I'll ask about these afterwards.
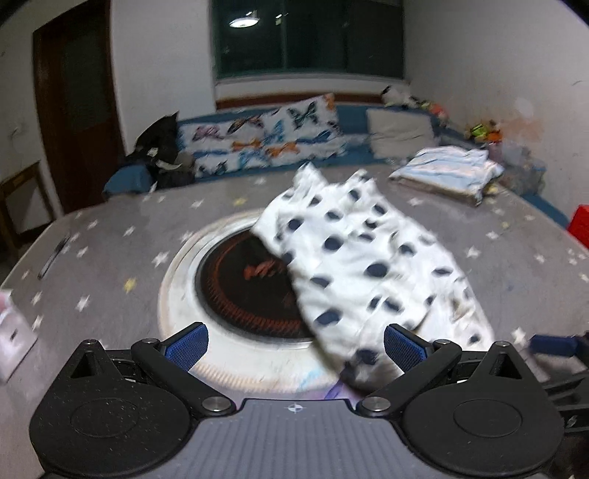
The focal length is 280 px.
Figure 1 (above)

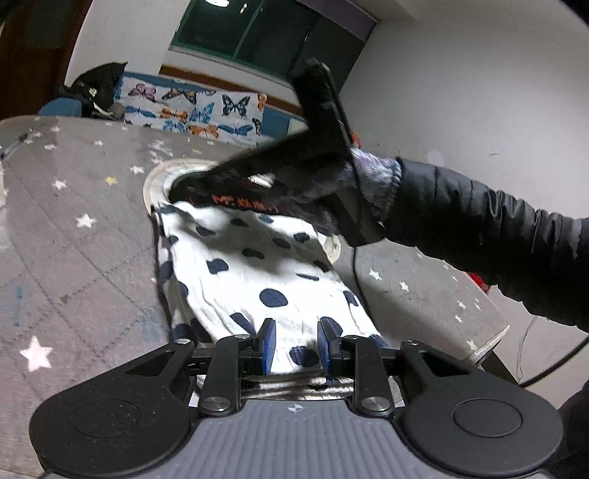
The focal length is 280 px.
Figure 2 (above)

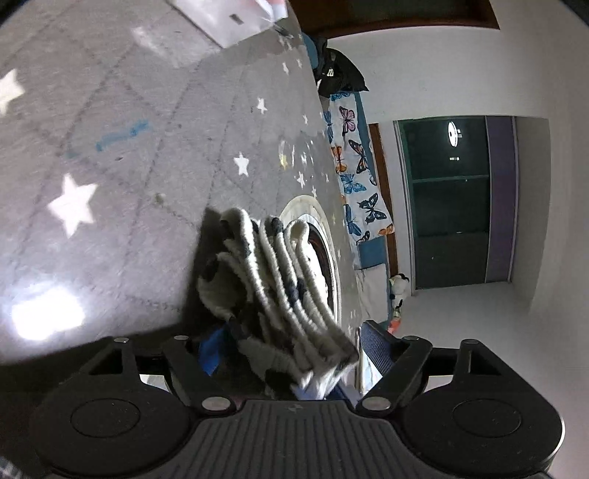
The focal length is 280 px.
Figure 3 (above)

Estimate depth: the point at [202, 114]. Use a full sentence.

Measured from the camera, the point at [202, 114] is 17.3 cm away.

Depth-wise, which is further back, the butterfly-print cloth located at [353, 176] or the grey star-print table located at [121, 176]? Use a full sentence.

Of the butterfly-print cloth located at [353, 176] and the grey star-print table located at [121, 176], the one sitting further away is the butterfly-print cloth.

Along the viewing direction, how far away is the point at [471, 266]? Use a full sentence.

The point at [471, 266] has a depth from the camera of 291.7 cm.

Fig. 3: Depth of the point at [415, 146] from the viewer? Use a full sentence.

Along the camera's viewing axis, the point at [415, 146] is 251.0 cm out.

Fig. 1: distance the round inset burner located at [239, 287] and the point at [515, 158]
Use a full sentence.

The point at [515, 158] lies at a distance from the round inset burner located at [239, 287] of about 185.2 cm.

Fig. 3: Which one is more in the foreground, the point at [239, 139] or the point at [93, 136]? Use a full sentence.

Of the point at [239, 139] and the point at [93, 136], the camera is closer to the point at [93, 136].

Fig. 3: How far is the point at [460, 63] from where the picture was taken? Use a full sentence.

The camera is separated from the point at [460, 63] by 145.0 cm.

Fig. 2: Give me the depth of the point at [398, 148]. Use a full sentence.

In camera coordinates, the point at [398, 148] has a depth of 225.0 cm.

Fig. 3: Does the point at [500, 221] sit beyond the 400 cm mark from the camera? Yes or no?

No.

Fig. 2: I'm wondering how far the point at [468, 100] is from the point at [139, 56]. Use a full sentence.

The segment joining the point at [139, 56] and the point at [468, 100] has a length of 261.3 cm.

